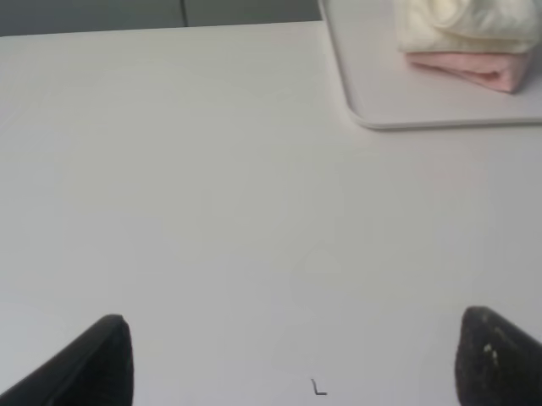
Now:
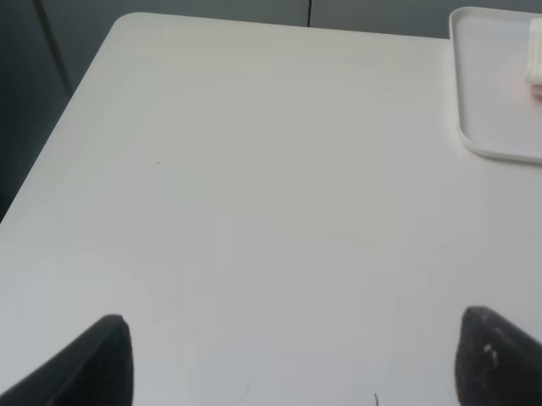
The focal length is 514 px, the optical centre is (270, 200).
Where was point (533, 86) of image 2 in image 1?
[408, 54]
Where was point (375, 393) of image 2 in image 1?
[312, 379]
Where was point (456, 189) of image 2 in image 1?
[355, 165]
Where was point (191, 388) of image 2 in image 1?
out of view
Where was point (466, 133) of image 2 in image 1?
[354, 110]
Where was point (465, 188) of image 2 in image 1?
[362, 162]
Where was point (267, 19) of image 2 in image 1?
[142, 26]
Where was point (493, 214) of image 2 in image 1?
[391, 182]
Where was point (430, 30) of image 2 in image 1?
[305, 15]
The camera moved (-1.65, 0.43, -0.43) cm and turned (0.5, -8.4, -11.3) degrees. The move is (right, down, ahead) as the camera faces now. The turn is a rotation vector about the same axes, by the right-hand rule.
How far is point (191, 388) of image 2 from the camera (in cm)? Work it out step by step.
Same point in image 1: out of view, so can't triangulate
Estimated depth ≈ 37.0 cm
